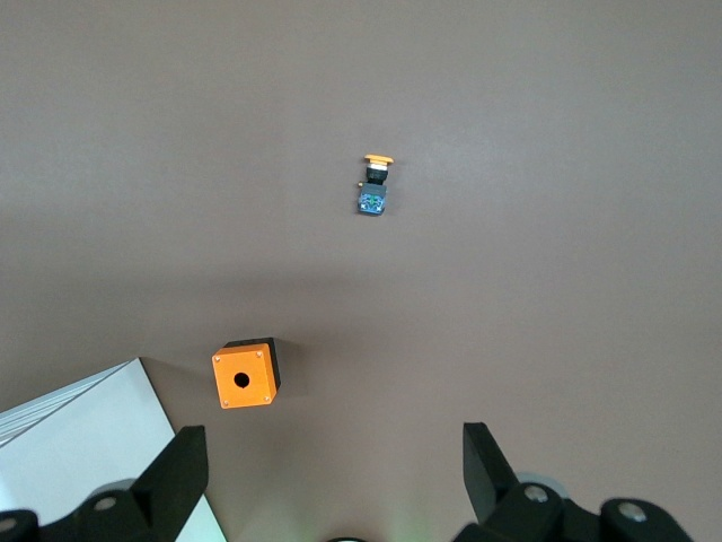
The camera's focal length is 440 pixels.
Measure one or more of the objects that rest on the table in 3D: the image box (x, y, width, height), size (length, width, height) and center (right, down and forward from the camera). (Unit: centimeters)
orange black box: [212, 338, 69, 71]; [8.5, 8.2, 6.1]; [-15.7, 14.0, 62.7] cm

